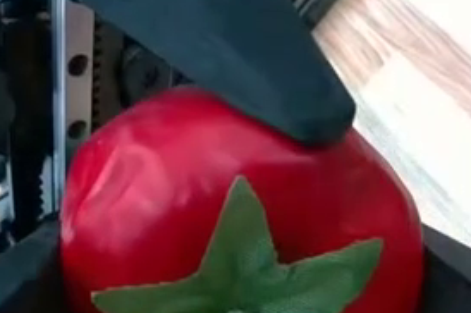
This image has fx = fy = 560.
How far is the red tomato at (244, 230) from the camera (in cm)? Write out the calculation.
Real size: about 5.8 cm
Endpoints: (62, 249), (417, 214)
Size in pixels = sqrt((417 - 62)^2 + (249 - 214)^2) = 357 px
Depth = focal length * real size / size in pixels = 560 * 5.8 / 357 = 9.1 cm
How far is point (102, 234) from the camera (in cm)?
8.8
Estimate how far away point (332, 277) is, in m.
0.082
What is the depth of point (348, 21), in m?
0.503
